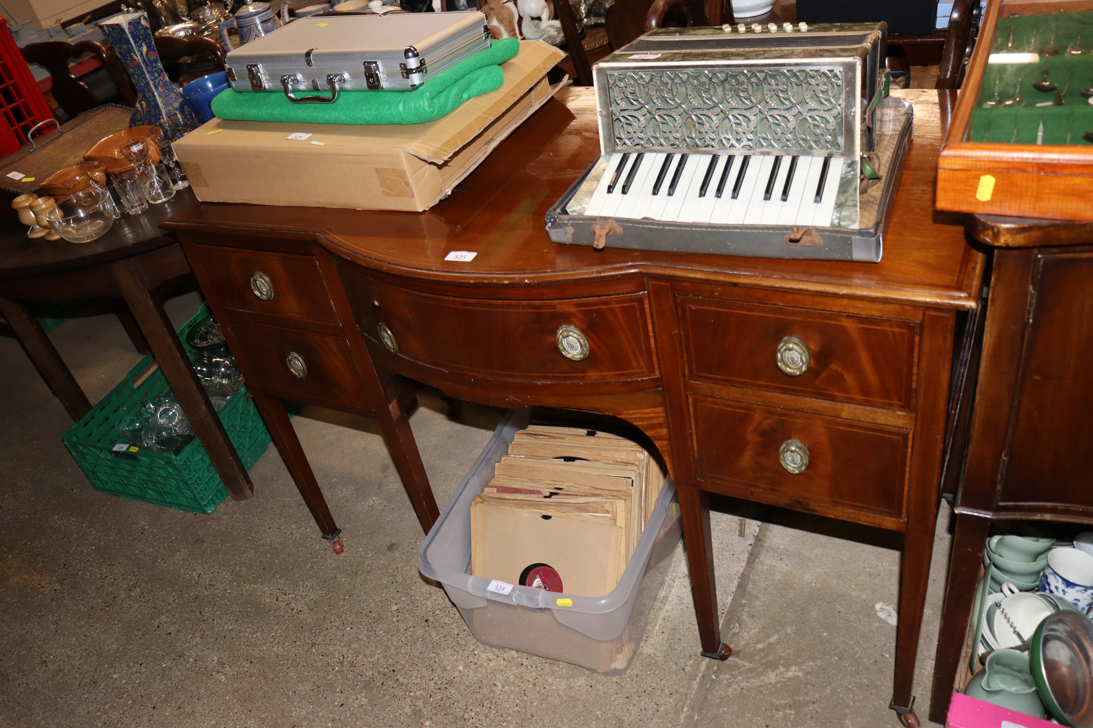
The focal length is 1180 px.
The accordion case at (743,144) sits 1.53 meters from the camera.
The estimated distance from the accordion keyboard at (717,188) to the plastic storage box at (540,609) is 0.78 meters.
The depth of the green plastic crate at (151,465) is 2.43 meters.
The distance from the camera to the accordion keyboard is 1.50 meters.
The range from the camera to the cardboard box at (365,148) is 1.69 meters.
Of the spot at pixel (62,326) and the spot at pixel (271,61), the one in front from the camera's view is the spot at pixel (271,61).
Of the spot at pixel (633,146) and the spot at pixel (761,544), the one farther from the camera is the spot at pixel (761,544).
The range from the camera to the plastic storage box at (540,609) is 1.91 meters.
